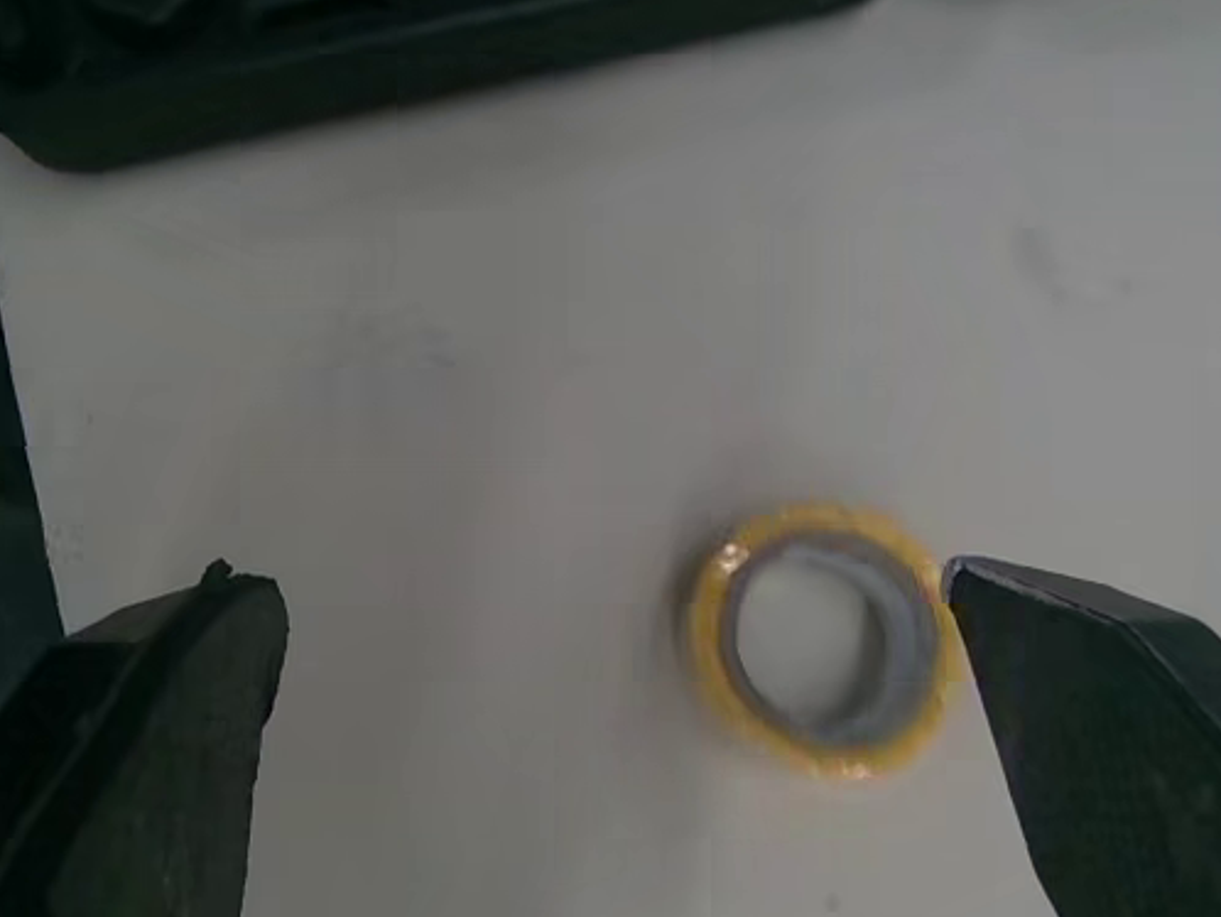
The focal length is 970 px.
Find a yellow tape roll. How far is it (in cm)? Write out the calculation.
Pixel: (866, 533)
Edges: (707, 562), (945, 703)
Size in the image = √((945 - 707)² + (703 - 562)²) = 277 px
Actual size ≈ 4.7 cm
Distance from the camera = focal length × actual size / size in the image = 970 × 4.7 / 277 = 16.5 cm
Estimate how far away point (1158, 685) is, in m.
0.07
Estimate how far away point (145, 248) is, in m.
0.19
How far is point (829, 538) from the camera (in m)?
0.17
